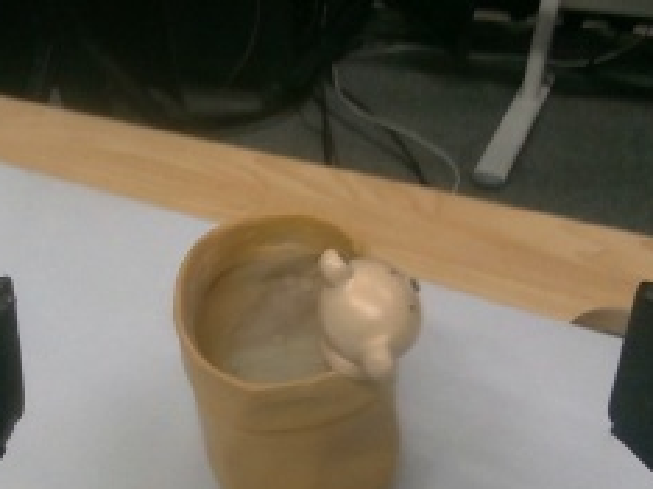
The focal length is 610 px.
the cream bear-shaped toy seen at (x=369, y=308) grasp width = 1.0 in
